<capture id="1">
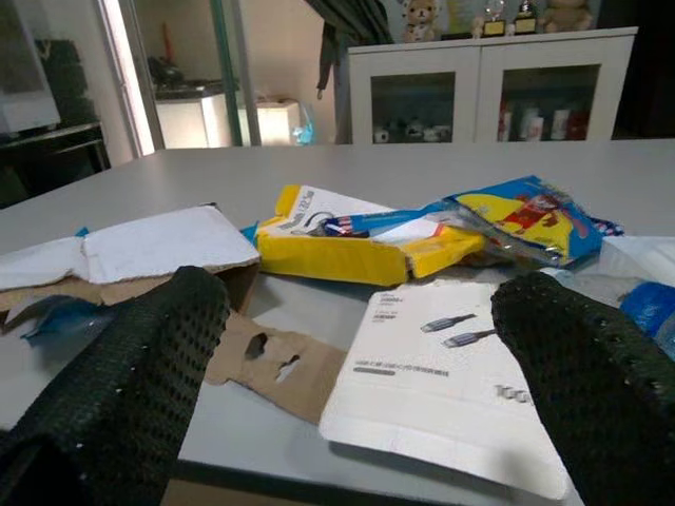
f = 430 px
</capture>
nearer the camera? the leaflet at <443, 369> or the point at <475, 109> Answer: Looks like the leaflet at <443, 369>.
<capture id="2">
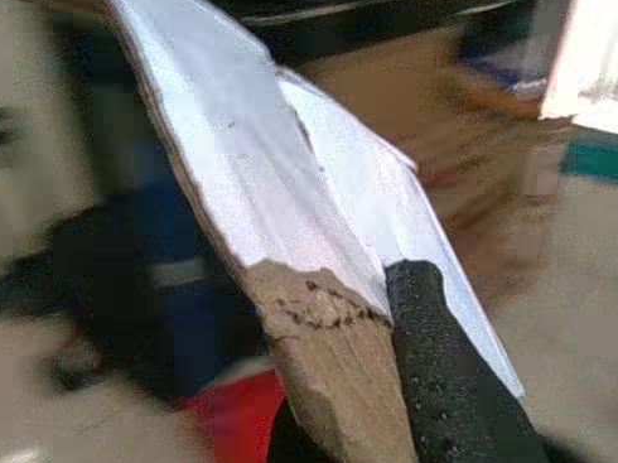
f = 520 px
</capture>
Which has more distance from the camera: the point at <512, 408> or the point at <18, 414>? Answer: The point at <18, 414> is further.
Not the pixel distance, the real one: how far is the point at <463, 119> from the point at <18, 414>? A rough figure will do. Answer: I'd say 100cm.
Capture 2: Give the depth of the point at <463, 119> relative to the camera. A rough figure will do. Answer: Its depth is about 99cm.
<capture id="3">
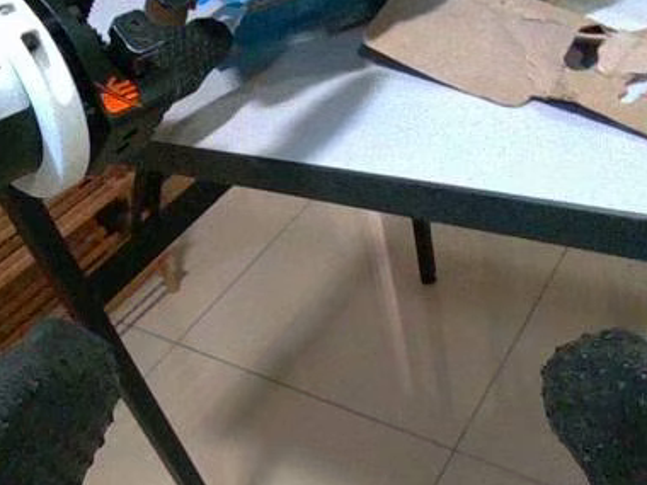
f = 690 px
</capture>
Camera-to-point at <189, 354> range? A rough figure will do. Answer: Looks like 115cm.
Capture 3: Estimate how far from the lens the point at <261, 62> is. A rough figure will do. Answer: Around 32cm.
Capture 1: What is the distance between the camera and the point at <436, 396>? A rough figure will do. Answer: Close to 19cm.
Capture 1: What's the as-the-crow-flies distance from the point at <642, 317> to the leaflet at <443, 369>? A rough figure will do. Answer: It's about 10cm.
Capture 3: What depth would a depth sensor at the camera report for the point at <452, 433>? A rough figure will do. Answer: The depth is 92cm.
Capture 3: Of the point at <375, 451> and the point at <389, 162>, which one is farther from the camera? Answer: The point at <375, 451> is deeper.
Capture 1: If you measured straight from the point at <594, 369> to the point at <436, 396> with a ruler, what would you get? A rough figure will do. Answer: It comes to 13cm.
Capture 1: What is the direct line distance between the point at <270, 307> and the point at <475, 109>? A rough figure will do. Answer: I'd say 100cm.
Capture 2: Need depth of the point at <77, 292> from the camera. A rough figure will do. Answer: About 97cm from the camera.
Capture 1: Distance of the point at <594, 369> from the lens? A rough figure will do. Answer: Estimated at 7cm.
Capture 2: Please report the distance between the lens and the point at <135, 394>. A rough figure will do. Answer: Maybe 97cm.
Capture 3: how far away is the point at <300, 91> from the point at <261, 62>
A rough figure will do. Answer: Around 4cm.
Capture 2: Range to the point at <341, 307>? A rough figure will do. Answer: About 7cm.
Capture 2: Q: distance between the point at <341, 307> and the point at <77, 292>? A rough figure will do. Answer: I get 101cm.
